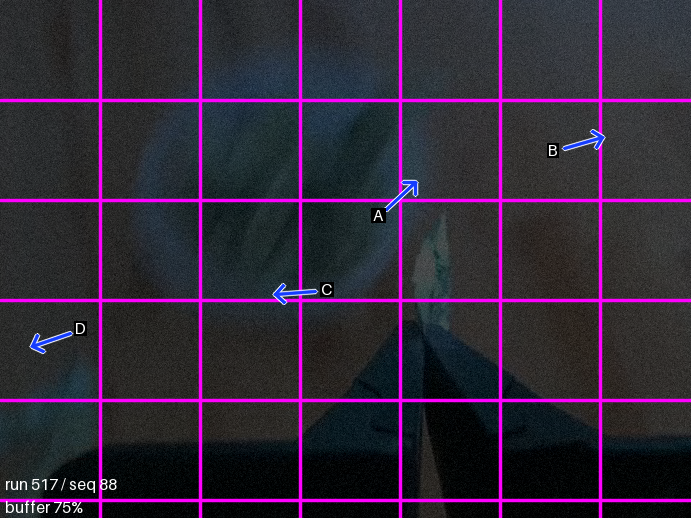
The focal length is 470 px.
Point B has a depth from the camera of 10 inches.
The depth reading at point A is 10 inches.
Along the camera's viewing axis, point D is 9 inches out.
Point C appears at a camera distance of 9 inches.
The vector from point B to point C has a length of 8 inches.
